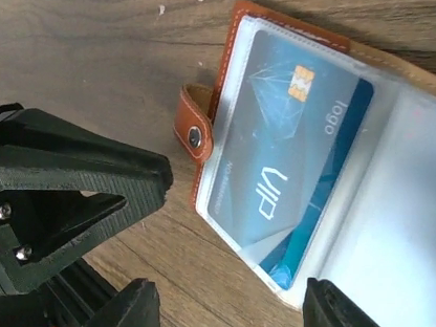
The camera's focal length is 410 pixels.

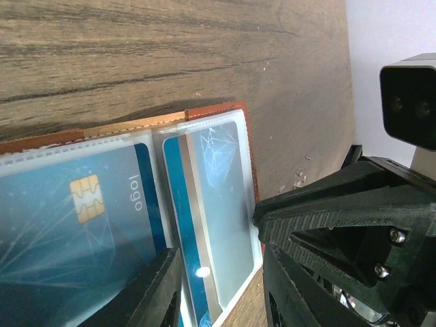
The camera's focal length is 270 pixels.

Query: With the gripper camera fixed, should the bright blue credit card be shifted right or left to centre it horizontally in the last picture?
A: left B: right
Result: B
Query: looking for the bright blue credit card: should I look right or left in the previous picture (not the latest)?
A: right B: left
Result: A
